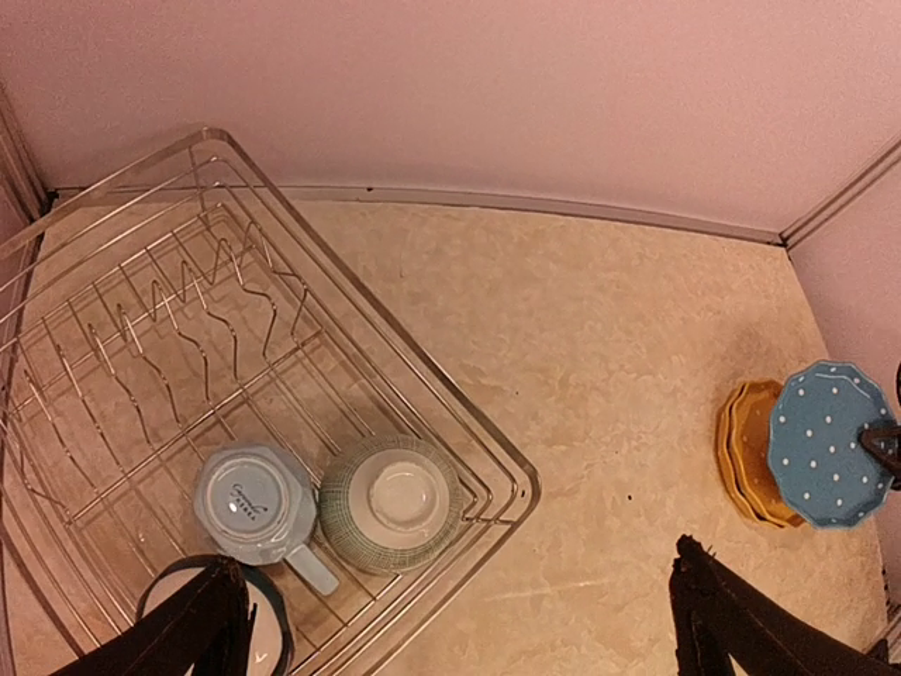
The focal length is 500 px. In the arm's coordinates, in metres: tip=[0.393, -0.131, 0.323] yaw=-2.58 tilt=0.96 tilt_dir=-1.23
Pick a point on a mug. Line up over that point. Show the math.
Mug: pixel (255, 499)
Spot straight below the gripper: (341, 577)
Gap right in the image ≈ -0.059 m
Gap up in the image ≈ 0.040 m
Image right, in the arm's axes = (cos(yaw), sin(yaw)) = (cos(-2.58), sin(-2.58)) = (-0.846, -0.533)
Image up, in the arm's axes = (-sin(yaw), cos(yaw)) = (0.533, -0.846)
Move = gap right × image right + gap up × image up = -0.059 × (-0.846, -0.533) + 0.040 × (0.533, -0.846) = (0.071, -0.002) m
Goal = tip + move = (0.393, -0.131) + (0.071, -0.002) = (0.464, -0.133) m
Distance to move = √(0.071² + (-0.002)²) = 0.071 m
Lined up before the move (within 0.02 m)? 0.071 ≥ 0.02, so no
